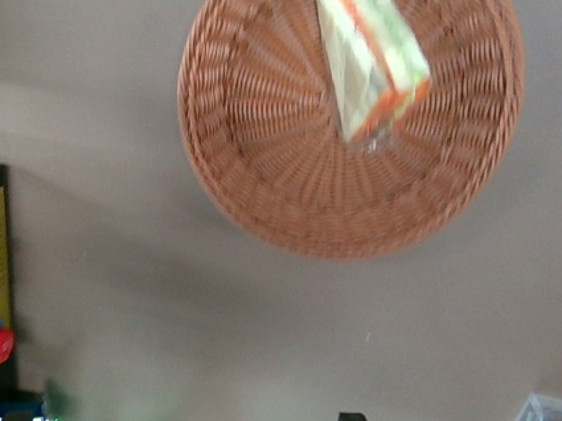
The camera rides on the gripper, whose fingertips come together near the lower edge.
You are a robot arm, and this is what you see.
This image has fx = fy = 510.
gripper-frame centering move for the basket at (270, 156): right: 2 inches; up: 4 inches
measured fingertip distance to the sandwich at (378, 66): 12 inches
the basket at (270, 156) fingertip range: 15 inches
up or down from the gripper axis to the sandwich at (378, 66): up
